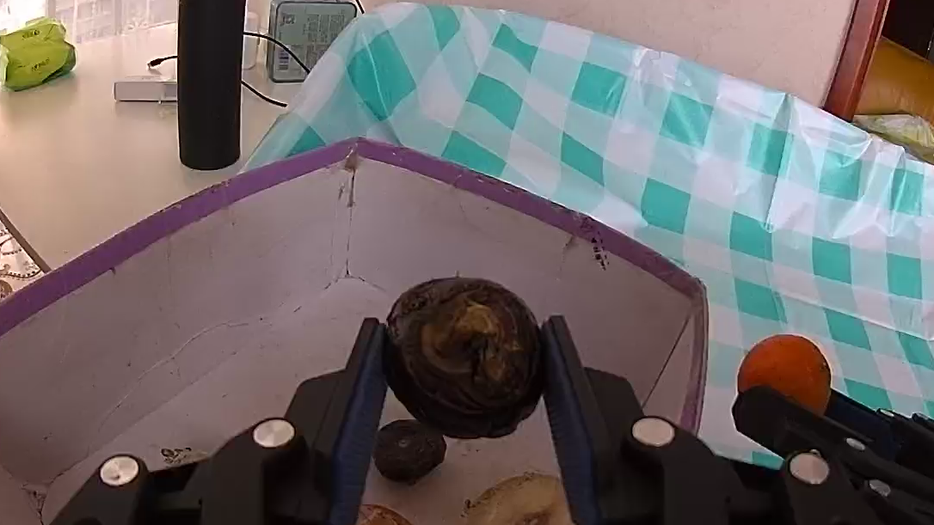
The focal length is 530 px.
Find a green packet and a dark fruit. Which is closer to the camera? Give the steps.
Green packet: pixel (36, 51), depth ≈ 58.8 cm
Dark fruit: pixel (466, 342), depth ≈ 10.8 cm
Depths: 10.8 < 58.8
Closer: dark fruit
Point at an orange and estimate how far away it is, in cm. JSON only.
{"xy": [786, 361], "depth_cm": 15.8}
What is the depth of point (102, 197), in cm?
40.6
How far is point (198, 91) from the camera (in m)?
0.444
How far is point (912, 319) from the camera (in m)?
0.461
